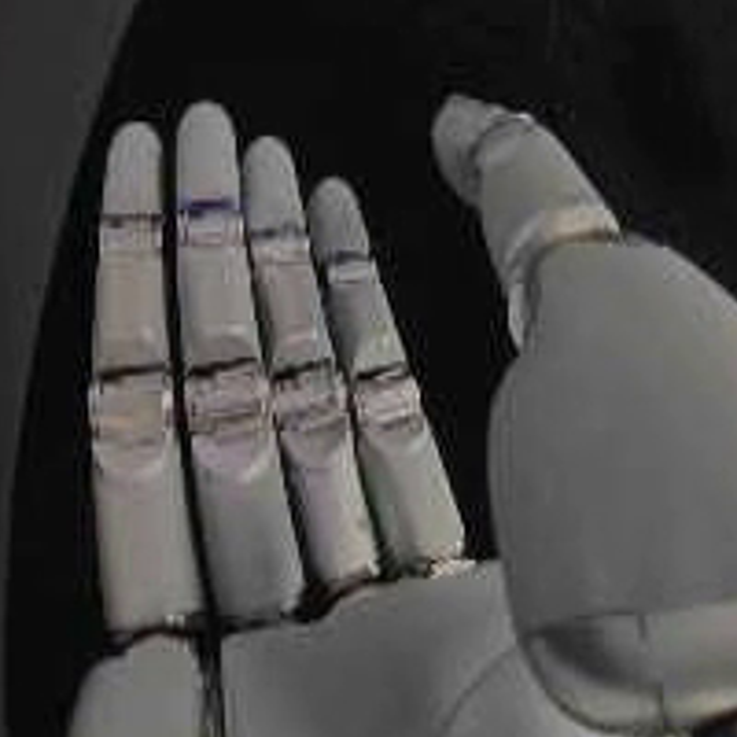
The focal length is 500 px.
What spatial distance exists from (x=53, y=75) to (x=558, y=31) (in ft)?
2.065

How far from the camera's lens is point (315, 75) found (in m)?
0.555

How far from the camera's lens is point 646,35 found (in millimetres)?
614

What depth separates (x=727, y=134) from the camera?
2.060 feet

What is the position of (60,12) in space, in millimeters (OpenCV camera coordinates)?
(-164, -135, 206)

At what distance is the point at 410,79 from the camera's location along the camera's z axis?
1.868 ft

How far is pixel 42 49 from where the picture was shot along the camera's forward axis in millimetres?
202

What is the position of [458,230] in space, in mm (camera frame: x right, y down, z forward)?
(105, -131, 571)

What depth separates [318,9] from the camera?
555mm

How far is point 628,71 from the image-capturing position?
1.996 feet

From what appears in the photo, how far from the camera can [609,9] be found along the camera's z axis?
0.607 m

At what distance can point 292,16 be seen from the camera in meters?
0.550

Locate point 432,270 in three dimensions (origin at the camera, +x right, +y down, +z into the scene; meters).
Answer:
(0.074, -0.091, 0.571)
